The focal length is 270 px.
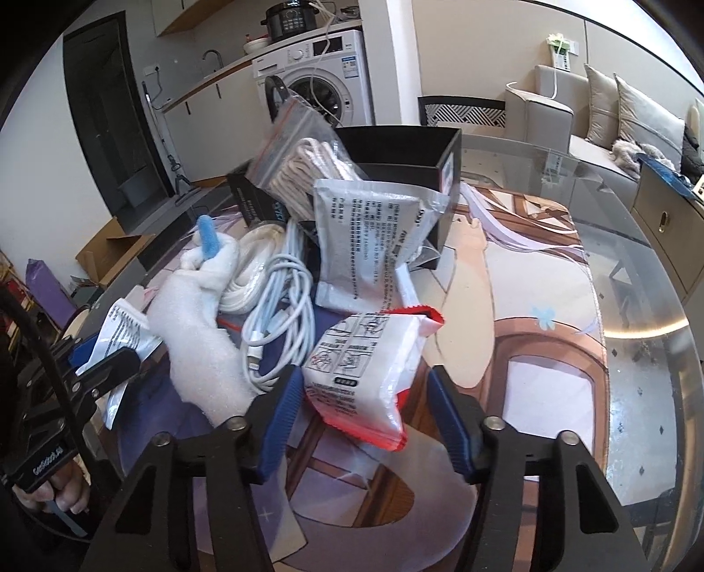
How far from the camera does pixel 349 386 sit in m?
0.096

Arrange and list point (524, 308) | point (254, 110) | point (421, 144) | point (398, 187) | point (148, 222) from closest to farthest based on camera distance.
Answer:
point (398, 187) < point (524, 308) < point (421, 144) < point (254, 110) < point (148, 222)

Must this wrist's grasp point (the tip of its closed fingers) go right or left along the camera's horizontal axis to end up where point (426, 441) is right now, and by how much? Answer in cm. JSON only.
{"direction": "right", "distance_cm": 2.6}

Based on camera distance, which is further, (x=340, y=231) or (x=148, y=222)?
(x=148, y=222)

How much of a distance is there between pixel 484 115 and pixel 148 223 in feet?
8.398

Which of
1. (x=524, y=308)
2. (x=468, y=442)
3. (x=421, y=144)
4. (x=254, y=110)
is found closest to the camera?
(x=468, y=442)

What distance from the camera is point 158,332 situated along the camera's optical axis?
120 millimetres

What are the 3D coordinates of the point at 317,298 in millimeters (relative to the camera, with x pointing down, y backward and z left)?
(-4, -162, 29)

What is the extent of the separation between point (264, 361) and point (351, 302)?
60mm

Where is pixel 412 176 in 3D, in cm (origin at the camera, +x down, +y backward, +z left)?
(-7.0, -13.4, -2.5)

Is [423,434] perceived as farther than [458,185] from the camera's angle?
No

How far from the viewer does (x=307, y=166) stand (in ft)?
0.429

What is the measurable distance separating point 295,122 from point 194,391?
151 millimetres

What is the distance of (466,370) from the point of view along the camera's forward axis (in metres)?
0.129

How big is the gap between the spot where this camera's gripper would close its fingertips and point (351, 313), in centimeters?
4.3

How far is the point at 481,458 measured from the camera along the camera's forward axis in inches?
2.49

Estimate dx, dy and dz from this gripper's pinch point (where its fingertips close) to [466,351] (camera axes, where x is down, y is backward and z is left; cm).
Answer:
(-1.2, -0.7, -5.3)

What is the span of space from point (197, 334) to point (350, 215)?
9.9cm

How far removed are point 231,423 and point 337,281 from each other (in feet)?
0.323

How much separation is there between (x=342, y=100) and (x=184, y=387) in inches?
51.62

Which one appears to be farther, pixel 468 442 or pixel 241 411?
pixel 241 411

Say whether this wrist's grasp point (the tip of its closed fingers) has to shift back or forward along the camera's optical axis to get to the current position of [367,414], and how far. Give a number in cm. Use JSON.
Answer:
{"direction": "back", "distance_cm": 3.5}

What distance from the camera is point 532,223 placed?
0.206 meters

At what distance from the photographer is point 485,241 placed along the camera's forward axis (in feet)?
0.639

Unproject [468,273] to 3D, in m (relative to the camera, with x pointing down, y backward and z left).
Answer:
(-0.021, -0.174, -0.070)

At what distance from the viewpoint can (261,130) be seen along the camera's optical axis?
1.322 metres

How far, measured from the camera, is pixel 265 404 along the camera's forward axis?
8.4cm
